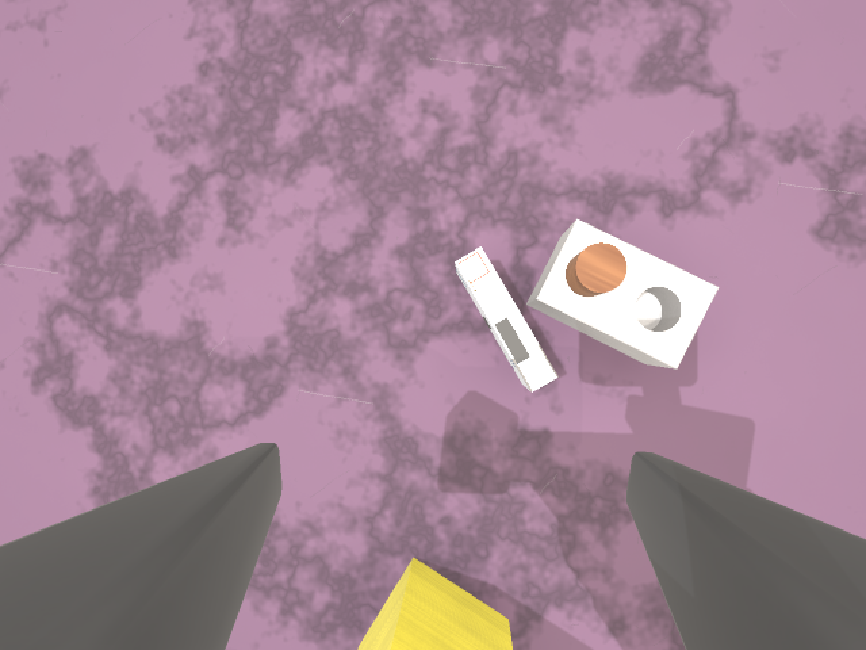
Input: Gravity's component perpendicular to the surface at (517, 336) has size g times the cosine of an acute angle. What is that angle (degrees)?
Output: 0 degrees
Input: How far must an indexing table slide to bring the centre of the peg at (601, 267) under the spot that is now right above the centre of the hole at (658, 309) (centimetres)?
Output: 3 centimeters
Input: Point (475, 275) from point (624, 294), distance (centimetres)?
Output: 6 centimeters
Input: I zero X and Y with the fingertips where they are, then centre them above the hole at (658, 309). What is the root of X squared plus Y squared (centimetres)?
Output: 9 centimeters
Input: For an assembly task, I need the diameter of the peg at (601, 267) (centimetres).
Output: 2 centimeters
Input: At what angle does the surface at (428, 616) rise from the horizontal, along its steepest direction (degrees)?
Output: 90 degrees
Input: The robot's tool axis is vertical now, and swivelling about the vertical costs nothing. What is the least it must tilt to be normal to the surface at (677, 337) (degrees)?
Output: 0 degrees
